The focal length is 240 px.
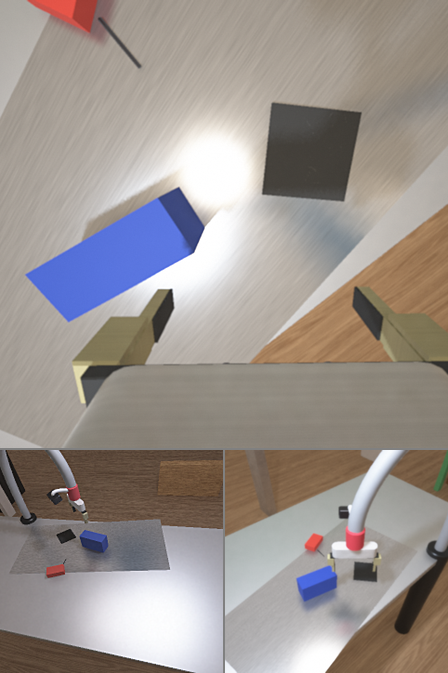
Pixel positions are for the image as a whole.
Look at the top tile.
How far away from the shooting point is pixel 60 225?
25.3cm

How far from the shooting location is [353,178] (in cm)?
22.4

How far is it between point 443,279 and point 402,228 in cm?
98.2

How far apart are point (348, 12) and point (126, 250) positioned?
0.847 ft

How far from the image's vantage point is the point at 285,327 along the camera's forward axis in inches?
10.72

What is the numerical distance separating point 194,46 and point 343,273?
0.256 metres

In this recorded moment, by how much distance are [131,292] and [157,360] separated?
91 millimetres

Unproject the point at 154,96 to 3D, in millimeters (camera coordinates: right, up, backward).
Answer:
(-59, 109, -216)

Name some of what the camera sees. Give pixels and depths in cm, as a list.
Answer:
- block (120, 256): 18.6 cm
- tile (310, 151): 21.5 cm

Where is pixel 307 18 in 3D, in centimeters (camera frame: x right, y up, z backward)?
(6.9, 16.7, -19.3)

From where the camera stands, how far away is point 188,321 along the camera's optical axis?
275 mm

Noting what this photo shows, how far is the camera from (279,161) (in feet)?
0.718

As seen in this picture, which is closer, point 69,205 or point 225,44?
point 225,44

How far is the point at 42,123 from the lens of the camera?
8.97 inches

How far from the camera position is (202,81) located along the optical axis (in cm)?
21.0

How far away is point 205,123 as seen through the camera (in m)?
0.219
